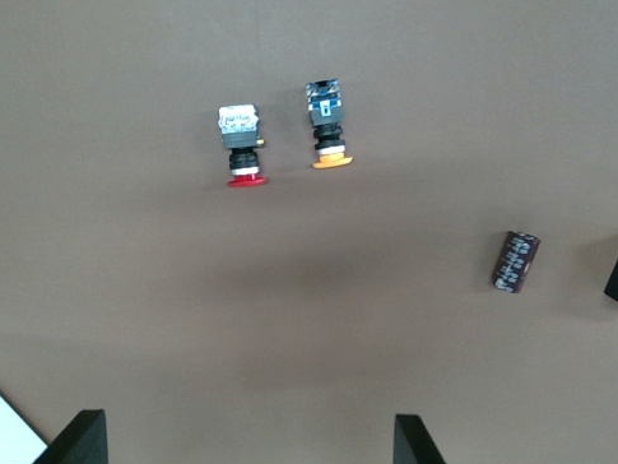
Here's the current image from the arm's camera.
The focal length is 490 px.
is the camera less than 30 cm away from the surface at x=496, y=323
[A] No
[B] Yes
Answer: [A] No
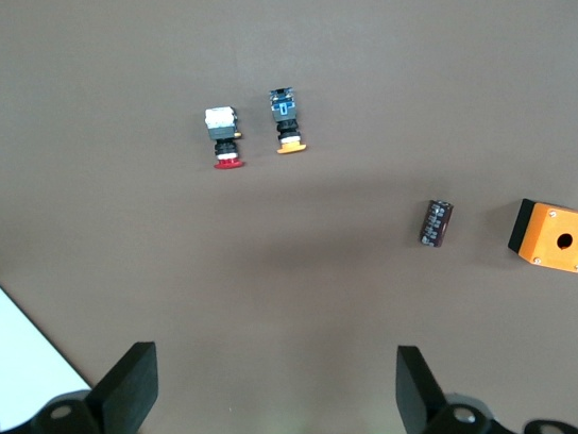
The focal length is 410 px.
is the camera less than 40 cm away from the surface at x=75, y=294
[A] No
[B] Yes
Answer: [A] No
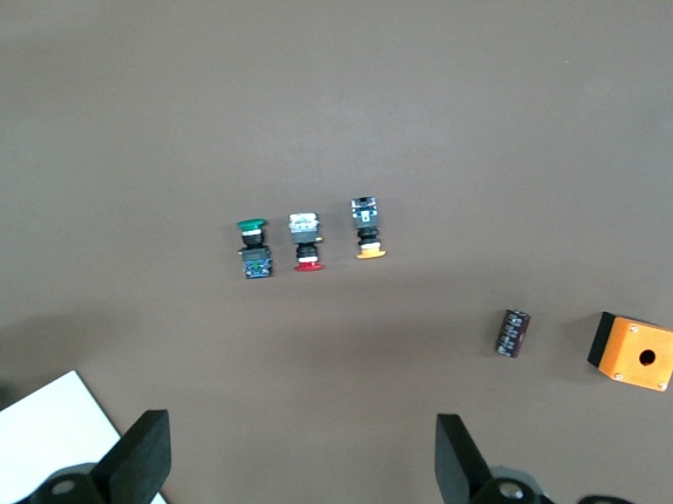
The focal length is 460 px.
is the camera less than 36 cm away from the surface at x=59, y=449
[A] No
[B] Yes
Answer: [A] No
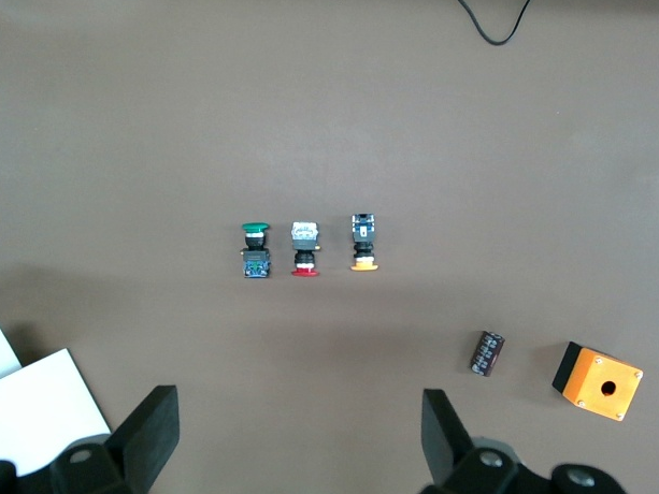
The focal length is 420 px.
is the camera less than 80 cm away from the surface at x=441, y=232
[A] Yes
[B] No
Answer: [A] Yes
